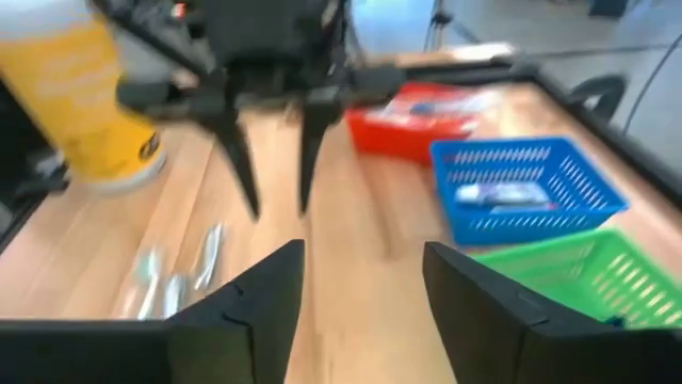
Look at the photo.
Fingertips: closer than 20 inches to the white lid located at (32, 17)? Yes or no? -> Yes
